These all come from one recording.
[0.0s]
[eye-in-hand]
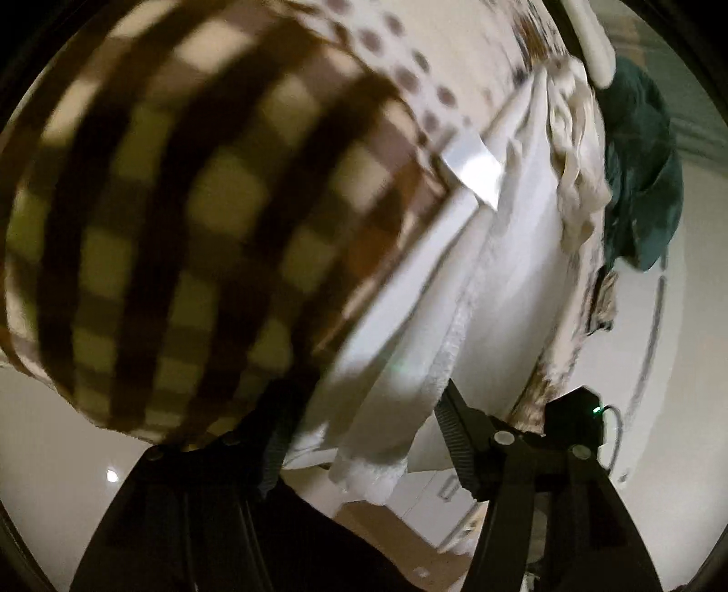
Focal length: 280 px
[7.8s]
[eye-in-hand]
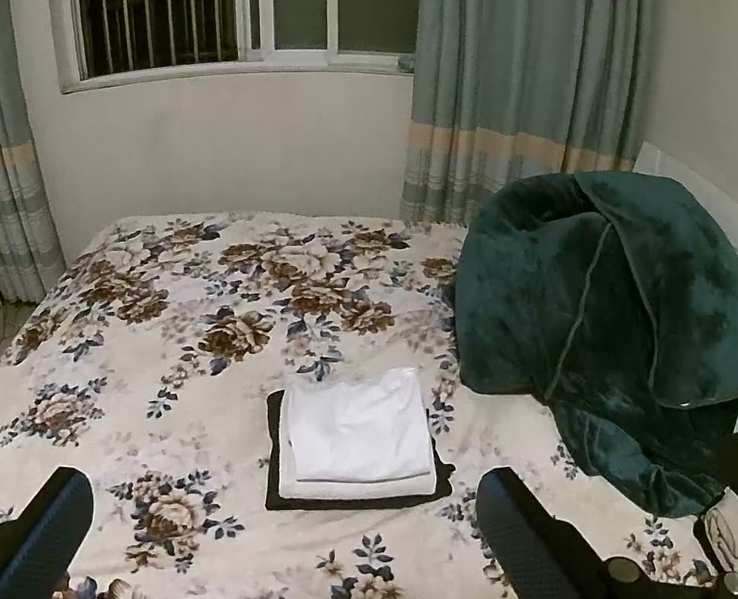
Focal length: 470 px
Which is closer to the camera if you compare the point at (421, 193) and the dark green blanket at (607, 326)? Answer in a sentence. Between the point at (421, 193) and the dark green blanket at (607, 326), the lens is nearest to the dark green blanket at (607, 326).
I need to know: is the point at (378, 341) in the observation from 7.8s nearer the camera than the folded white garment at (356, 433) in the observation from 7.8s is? no
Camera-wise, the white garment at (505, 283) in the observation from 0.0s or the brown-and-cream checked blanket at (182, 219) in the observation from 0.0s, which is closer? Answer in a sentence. Of the white garment at (505, 283) in the observation from 0.0s and the brown-and-cream checked blanket at (182, 219) in the observation from 0.0s, the camera is closer to the brown-and-cream checked blanket.
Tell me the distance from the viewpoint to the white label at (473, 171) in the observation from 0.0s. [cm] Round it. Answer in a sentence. The camera depth at the white label at (473, 171) in the observation from 0.0s is 10 cm.
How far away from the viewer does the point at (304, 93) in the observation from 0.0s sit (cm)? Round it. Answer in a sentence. The estimated depth of the point at (304, 93) in the observation from 0.0s from the camera is 6 cm.
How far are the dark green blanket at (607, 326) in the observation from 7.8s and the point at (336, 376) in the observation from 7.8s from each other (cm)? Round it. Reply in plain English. Straight-line distance, the dark green blanket at (607, 326) in the observation from 7.8s to the point at (336, 376) in the observation from 7.8s: 61 cm.
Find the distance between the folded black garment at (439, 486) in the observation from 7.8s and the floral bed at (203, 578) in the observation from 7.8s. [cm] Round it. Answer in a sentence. Taking depth into account, the folded black garment at (439, 486) in the observation from 7.8s and the floral bed at (203, 578) in the observation from 7.8s are 43 cm apart.
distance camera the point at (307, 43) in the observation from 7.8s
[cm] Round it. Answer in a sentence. The camera sees the point at (307, 43) in the observation from 7.8s at a depth of 160 cm.
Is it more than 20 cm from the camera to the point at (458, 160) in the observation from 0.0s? no
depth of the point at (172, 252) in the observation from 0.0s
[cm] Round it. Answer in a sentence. Looking through the camera, the point at (172, 252) in the observation from 0.0s is about 6 cm away.
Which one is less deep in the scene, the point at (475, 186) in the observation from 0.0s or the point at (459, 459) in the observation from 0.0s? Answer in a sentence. Comparing the point at (475, 186) in the observation from 0.0s with the point at (459, 459) in the observation from 0.0s, the nearer to the camera is the point at (459, 459) in the observation from 0.0s.
